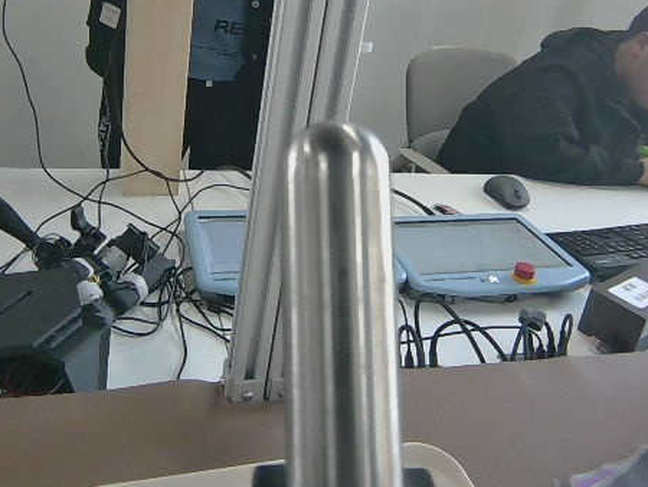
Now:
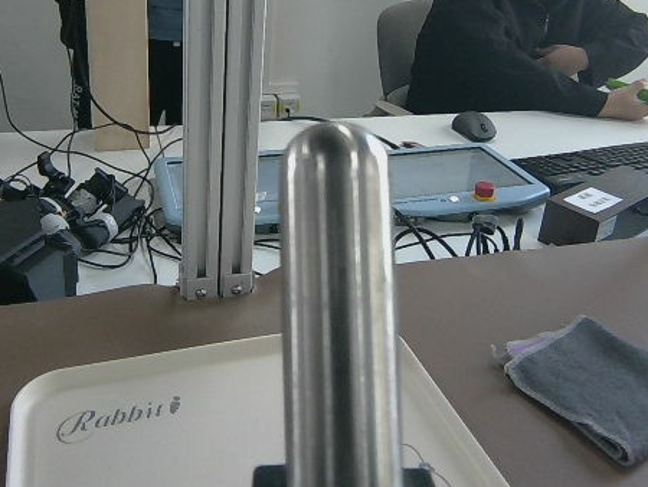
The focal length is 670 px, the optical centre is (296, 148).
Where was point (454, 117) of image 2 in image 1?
[487, 179]
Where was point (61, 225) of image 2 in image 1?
[95, 293]
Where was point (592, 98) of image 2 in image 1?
[627, 169]
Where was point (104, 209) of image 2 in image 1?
[135, 269]
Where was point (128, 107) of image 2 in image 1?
[161, 153]
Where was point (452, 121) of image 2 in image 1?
[485, 184]
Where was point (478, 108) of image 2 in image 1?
[511, 170]
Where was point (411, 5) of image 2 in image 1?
[442, 52]
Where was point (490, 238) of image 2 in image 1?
[536, 334]
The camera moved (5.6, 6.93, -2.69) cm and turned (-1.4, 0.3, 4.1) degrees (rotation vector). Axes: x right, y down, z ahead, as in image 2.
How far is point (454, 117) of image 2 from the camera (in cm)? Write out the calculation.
Match in image 1: (487, 179)
Lens distortion: small
Corrected for the turn = (487, 179) rotated by (1.4, -0.3, -4.1) degrees = (484, 149)
Disparity in y = 149 − 117 = 32 px
Pixels from centre = 149 − 148 = 1 px
Depth = (focal length × move down − pixels from centre × move ahead) / disparity = (670 × 6.93 − 1 × (-2.69)) / 32 = (4643.1 − (-2.69)) / 32 = 4645.79 / 32 = 145.2 cm
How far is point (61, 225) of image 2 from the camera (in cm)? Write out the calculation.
Match in image 1: (95, 293)
Lens distortion: small
Corrected for the turn = (95, 293) rotated by (1.4, -0.3, -4.1) degrees = (103, 290)
Disparity in y = 290 − 225 = 65 px
Pixels from centre = 290 − 148 = 142 px
Depth = (focal length × move down − pixels from centre × move ahead) / disparity = (670 × 6.93 − 142 × (-2.69)) / 65 = (4643.1 − (-381.98)) / 65 = 5025.08 / 65 = 77.3 cm
